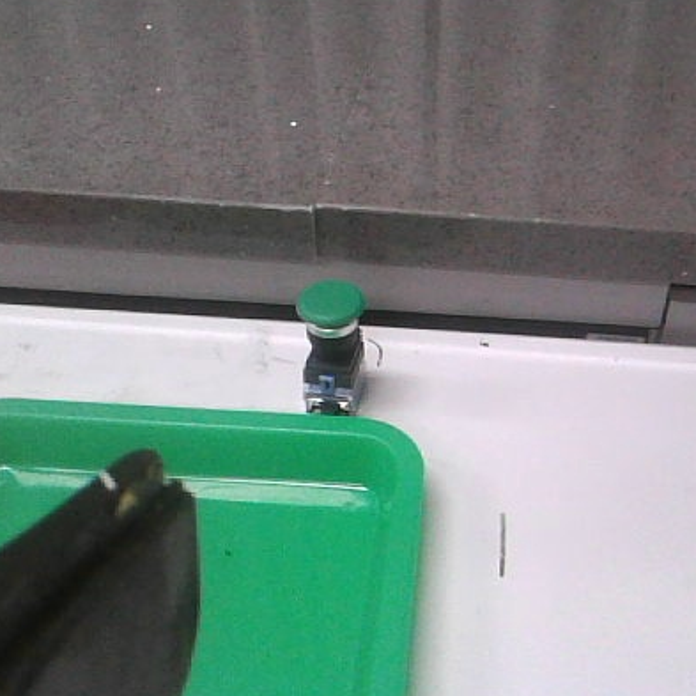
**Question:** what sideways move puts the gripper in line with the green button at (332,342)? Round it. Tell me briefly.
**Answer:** Something like 7 cm to the left.

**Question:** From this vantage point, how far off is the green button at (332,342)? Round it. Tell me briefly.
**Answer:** Close to 49 cm.

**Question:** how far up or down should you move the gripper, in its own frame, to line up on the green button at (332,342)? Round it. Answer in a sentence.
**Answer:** Move 14 cm down.

